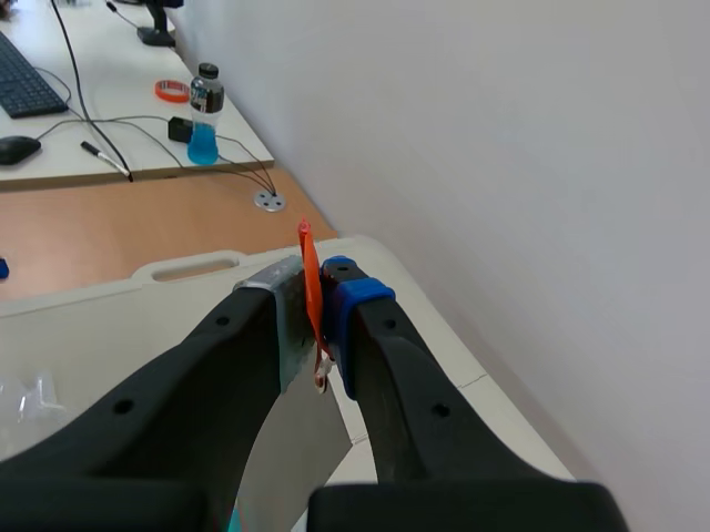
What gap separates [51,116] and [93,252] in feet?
1.380

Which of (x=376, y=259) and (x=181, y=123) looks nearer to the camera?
(x=376, y=259)

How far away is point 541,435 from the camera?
0.671 metres

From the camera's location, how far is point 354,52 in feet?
2.655

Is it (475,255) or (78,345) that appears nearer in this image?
(78,345)

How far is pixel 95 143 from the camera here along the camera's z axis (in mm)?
923

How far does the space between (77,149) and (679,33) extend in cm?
102.5

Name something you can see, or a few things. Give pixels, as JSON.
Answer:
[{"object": "plate", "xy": [290, 444]}]

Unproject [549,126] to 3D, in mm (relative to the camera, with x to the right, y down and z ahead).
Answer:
(242, -176, 556)

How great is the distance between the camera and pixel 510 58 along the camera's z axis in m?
0.575

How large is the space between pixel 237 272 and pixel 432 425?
49.7cm

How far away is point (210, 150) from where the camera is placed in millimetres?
987

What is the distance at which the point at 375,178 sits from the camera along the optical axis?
0.845 m

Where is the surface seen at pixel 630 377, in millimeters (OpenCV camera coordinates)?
(342, 146, 547)

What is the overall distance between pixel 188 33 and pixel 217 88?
71.1 cm

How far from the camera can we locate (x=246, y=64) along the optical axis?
3.768 feet

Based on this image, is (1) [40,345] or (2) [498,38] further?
(2) [498,38]

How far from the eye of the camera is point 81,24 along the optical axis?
1264mm
